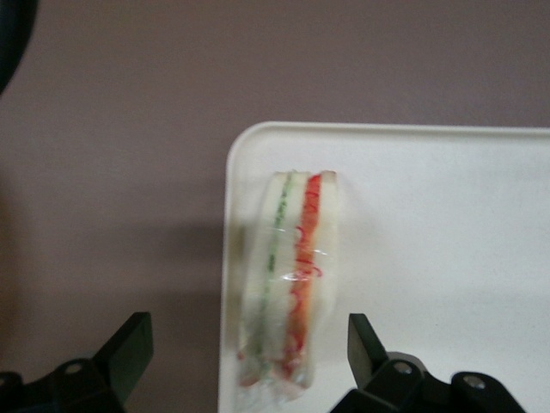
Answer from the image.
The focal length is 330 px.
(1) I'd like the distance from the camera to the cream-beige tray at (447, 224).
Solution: The cream-beige tray at (447, 224) has a depth from the camera of 246 millimetres.
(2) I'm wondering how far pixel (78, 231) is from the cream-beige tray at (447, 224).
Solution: The 3D distance between the cream-beige tray at (447, 224) and pixel (78, 231) comes to 306 millimetres.
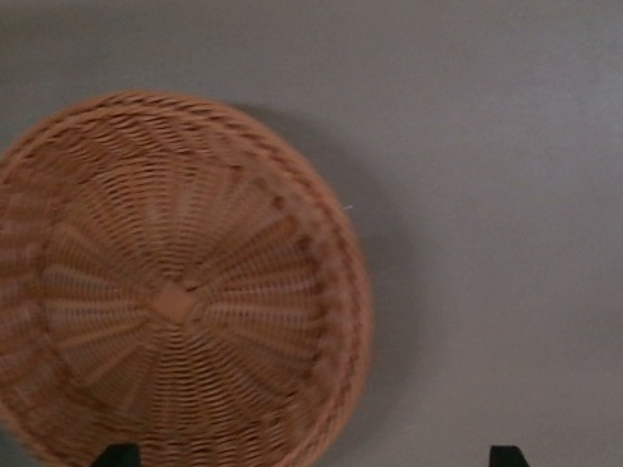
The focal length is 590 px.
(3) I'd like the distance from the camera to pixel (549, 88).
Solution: Pixel (549, 88) has a depth from the camera of 395 millimetres.
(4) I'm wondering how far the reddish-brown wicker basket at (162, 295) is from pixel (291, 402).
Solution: The 3D distance between pixel (291, 402) and the reddish-brown wicker basket at (162, 295) comes to 124 millimetres.
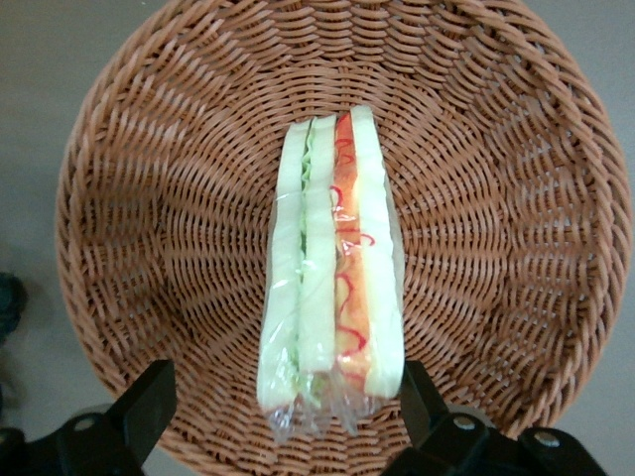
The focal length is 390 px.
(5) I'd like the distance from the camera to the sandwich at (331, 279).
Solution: The sandwich at (331, 279) has a depth from the camera of 137 millimetres.
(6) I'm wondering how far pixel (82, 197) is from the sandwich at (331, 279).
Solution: The 3D distance between the sandwich at (331, 279) and pixel (82, 197) comes to 152 millimetres.
